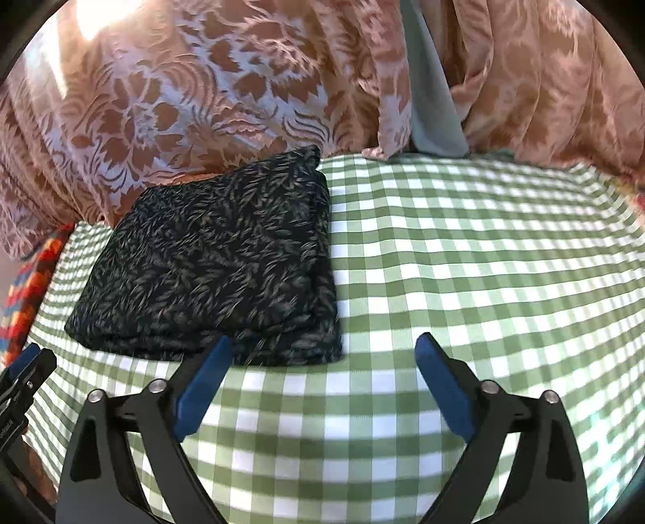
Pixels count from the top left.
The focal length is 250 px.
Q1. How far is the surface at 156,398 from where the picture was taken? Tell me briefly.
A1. 2.3 in from the camera.

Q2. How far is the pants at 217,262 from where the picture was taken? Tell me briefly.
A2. 7.2 in from the camera.

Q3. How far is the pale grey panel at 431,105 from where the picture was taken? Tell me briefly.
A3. 8.4 in from the camera.

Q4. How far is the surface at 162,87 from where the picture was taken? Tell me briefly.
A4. 8.4 in from the camera.

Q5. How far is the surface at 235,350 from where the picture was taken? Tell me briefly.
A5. 5.9 in from the camera.

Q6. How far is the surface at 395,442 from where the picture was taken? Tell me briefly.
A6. 4.5 in from the camera.

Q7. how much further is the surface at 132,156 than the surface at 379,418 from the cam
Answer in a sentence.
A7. My estimate is 6.9 in.

